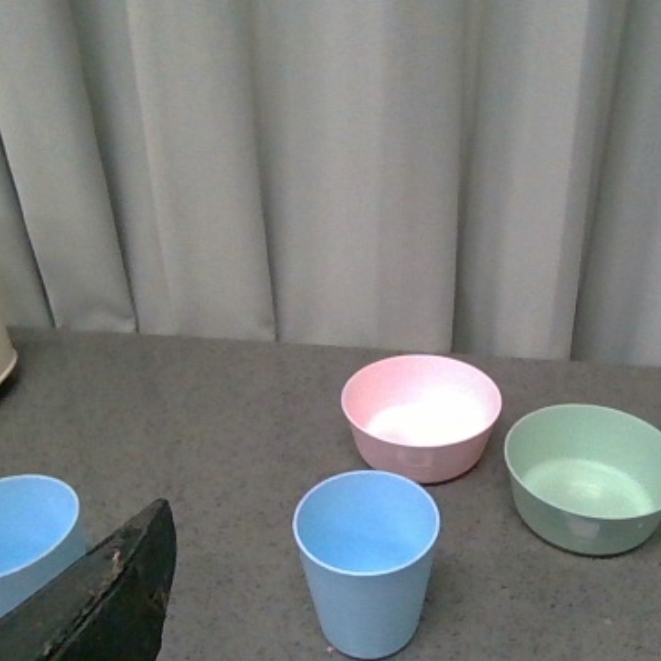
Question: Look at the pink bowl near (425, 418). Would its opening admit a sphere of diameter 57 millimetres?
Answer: Yes

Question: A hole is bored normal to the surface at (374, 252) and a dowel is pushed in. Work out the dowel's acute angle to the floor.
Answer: 3°

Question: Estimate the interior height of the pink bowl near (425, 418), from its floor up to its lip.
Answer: 43 millimetres

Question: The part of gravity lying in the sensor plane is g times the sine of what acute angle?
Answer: 61°

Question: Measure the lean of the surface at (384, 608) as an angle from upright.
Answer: 8°

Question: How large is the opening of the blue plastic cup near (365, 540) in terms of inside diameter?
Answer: 73 millimetres

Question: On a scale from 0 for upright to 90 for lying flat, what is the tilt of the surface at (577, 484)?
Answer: 83°

